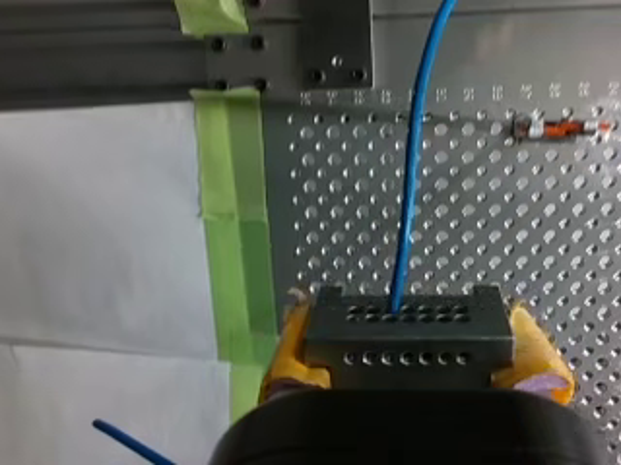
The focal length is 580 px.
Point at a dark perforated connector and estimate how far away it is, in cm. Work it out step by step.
Location: (408, 320)
Endpoints: (305, 337), (511, 337)
Span in pixels = 511 - 305 = 206 px
Real span ≈ 4.2 cm
Depth = focal length * real span / span in pixels = 580 * 4.2 / 206 = 11.8 cm
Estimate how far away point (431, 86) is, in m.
0.42
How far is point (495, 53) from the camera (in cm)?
41.3
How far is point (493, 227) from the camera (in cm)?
43.6
